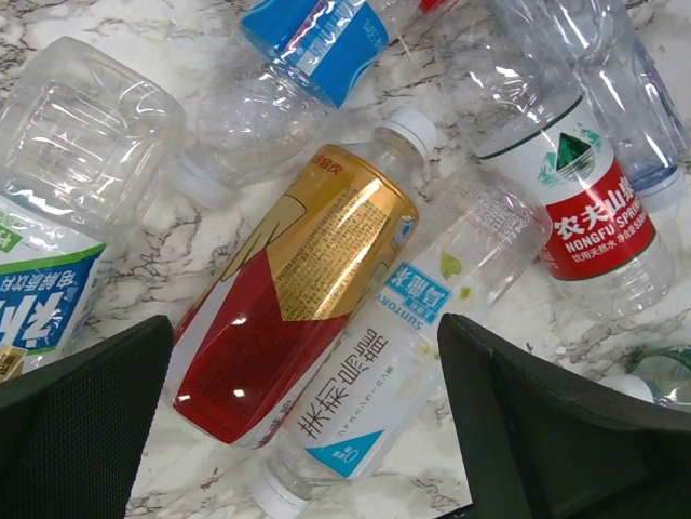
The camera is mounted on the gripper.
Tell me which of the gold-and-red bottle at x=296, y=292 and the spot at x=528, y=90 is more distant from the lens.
the spot at x=528, y=90
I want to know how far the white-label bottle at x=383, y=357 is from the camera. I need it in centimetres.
22.5 centimetres
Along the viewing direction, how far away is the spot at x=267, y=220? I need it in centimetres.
21.8 centimetres
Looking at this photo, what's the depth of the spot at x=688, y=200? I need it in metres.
0.356 metres
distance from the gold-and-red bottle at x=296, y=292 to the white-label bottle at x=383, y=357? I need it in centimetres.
5.6 centimetres
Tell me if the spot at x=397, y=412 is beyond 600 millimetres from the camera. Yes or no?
no
